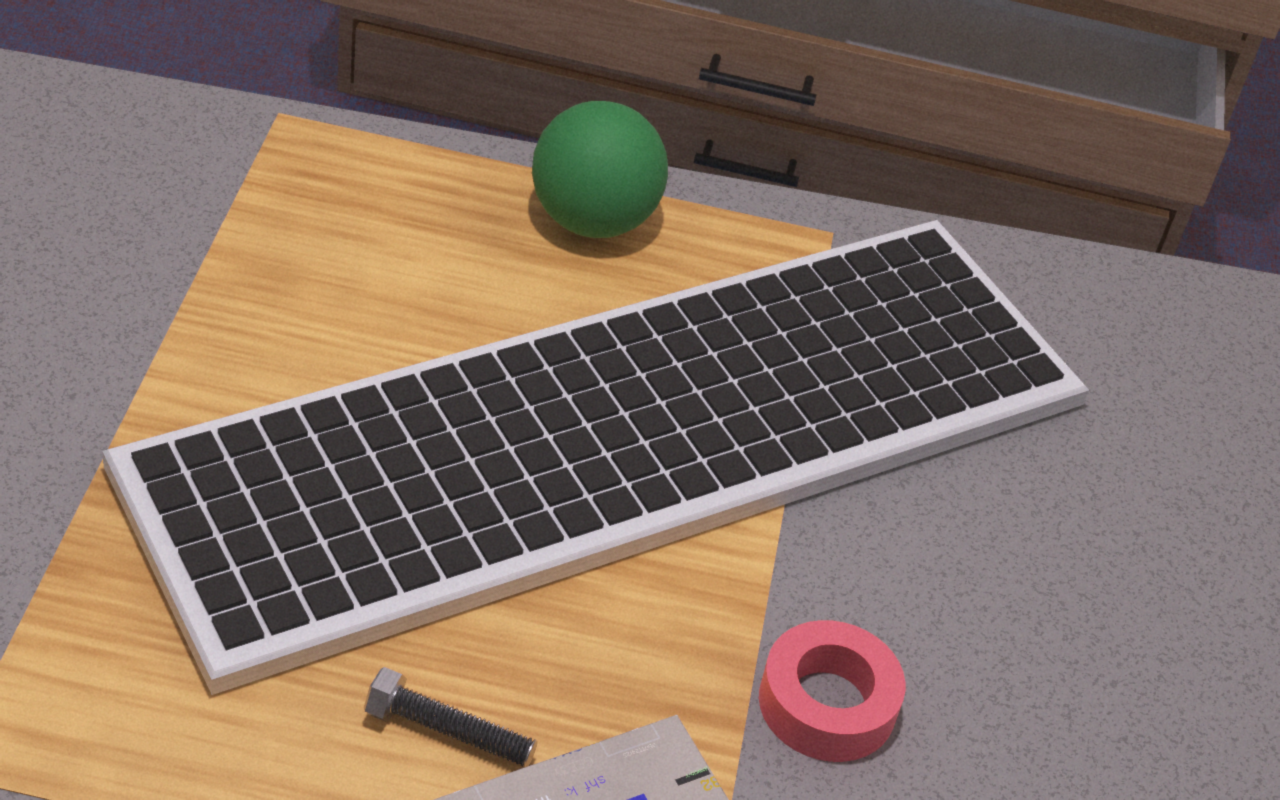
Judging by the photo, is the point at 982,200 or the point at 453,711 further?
the point at 982,200

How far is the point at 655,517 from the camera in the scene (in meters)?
0.904

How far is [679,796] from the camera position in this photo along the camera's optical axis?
0.778 metres

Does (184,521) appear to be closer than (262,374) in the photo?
Yes

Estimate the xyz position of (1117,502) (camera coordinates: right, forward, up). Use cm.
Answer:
(21.9, 96.7, -4.7)

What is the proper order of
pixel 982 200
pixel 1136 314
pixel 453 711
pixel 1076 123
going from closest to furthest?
pixel 453 711
pixel 1136 314
pixel 1076 123
pixel 982 200

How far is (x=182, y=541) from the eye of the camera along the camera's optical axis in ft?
2.819

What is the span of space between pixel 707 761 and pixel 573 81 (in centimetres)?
138.6

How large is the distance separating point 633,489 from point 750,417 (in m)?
0.071

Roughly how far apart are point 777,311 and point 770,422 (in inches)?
2.93

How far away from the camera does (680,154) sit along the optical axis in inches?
85.58

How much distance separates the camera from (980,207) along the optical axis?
7.021ft

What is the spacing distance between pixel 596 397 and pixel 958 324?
0.615ft

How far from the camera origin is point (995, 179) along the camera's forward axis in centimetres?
211.2

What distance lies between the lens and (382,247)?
102.3 centimetres

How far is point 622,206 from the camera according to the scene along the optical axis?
1.009 m

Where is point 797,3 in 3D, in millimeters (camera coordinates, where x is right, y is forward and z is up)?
(155, 2076, 390)
